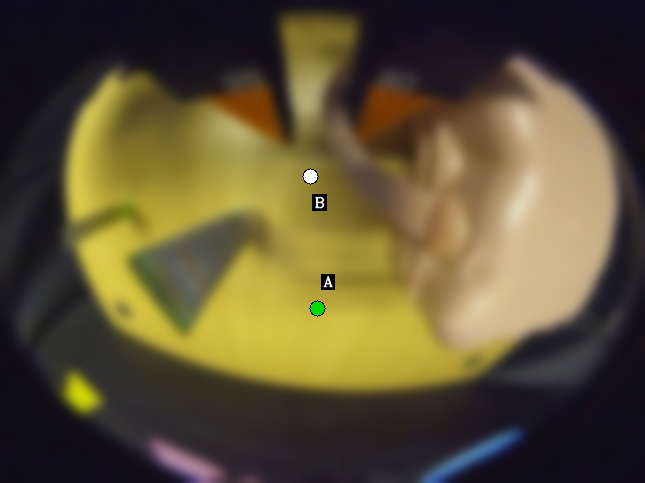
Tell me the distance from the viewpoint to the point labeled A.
10.4 in
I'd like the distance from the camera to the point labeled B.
7.6 in
